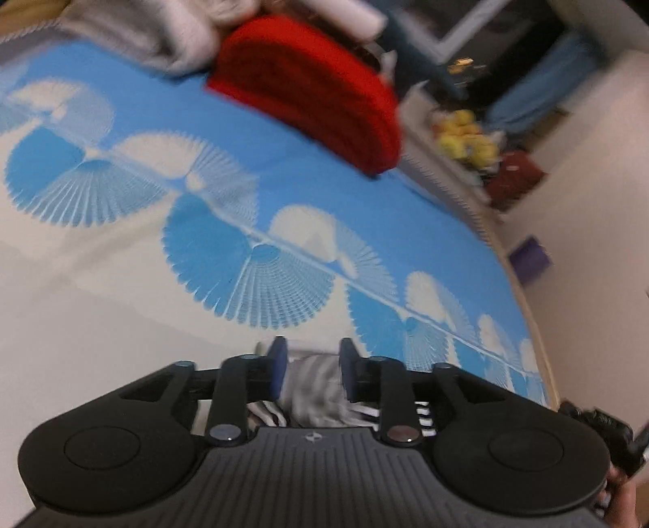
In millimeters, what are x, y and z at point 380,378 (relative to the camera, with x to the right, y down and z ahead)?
(20, 33, 90)

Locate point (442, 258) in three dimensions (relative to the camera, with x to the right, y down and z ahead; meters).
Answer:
(0.372, -0.044, 0.847)

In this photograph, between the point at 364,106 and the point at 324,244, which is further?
the point at 364,106

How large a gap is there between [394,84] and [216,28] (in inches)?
21.98

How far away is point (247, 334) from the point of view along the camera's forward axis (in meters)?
0.35

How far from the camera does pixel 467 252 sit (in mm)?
1036

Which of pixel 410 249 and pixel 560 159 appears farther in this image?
pixel 560 159

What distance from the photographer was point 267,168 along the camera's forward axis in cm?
56.9

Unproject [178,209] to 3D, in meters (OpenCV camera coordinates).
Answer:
(-0.192, -0.087, 0.379)

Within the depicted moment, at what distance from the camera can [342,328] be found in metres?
0.45

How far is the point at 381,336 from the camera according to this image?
0.49 m

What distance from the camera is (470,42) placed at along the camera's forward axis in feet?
4.57

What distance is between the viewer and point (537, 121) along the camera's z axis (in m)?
1.44

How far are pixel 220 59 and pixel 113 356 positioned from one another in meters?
0.66

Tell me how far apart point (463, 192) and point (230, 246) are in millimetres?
1341

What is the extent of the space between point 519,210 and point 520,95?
842 millimetres

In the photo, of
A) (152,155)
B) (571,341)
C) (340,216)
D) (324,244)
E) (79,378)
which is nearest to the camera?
(79,378)

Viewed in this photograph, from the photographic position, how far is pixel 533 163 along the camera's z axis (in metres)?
1.23

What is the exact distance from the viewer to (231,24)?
0.53 m

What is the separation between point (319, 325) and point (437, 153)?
114.5cm

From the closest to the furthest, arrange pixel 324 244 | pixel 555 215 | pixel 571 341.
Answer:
pixel 324 244, pixel 571 341, pixel 555 215

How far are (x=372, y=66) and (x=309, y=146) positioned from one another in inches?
11.69

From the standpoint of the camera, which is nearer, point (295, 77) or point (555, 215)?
point (295, 77)
